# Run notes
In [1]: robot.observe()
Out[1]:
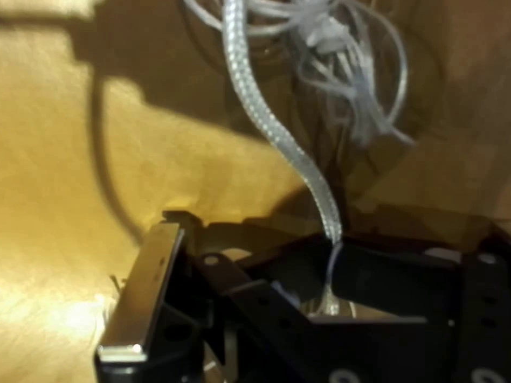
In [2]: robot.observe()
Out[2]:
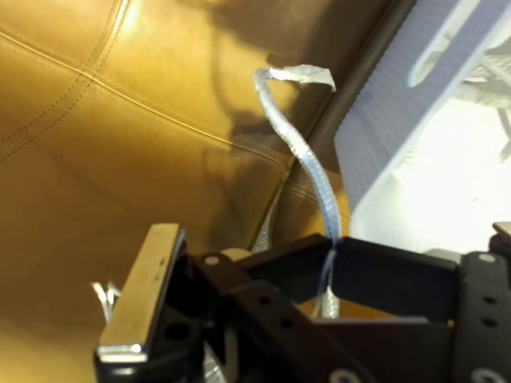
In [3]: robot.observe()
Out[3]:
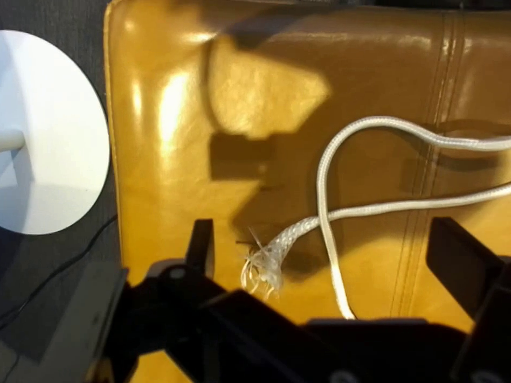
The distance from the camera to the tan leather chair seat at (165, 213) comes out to 300 mm.
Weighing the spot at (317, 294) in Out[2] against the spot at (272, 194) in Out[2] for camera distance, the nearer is the spot at (317, 294) in Out[2].
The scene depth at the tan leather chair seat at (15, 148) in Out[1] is 137 mm.
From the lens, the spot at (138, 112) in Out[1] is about 132 mm away.
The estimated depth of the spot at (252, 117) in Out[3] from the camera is 274 mm.
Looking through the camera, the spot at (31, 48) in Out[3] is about 1125 mm away.
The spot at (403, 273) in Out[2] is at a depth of 129 mm.
